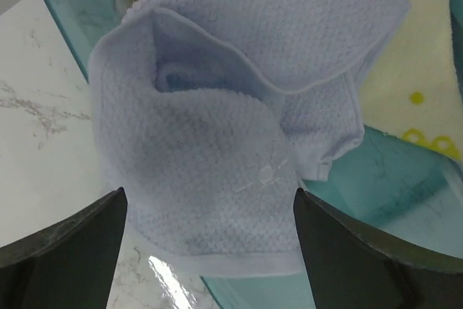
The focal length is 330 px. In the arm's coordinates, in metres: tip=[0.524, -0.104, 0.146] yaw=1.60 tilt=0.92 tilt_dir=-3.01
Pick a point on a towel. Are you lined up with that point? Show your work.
Towel: at (192, 113)
Spot straight below the gripper: (216, 194)
Gap right in the image ≈ -0.008 m
Gap up in the image ≈ 0.040 m
Image right, in the arm's axes = (cos(yaw), sin(yaw)) = (cos(1.60), sin(1.60)) = (-0.029, 1.000)
Image up, in the arm's axes = (-sin(yaw), cos(yaw)) = (-1.000, -0.029)
Move = gap right × image right + gap up × image up = -0.008 × (-0.029, 1.000) + 0.040 × (-1.000, -0.029) = (-0.040, -0.009) m
Goal = tip + move = (0.524, -0.104) + (-0.040, -0.009) = (0.484, -0.113) m
Distance to move = √((-0.040)² + (-0.009)²) = 0.041 m
Lined up (within 0.02 m)? 0.041 ≥ 0.02, so no
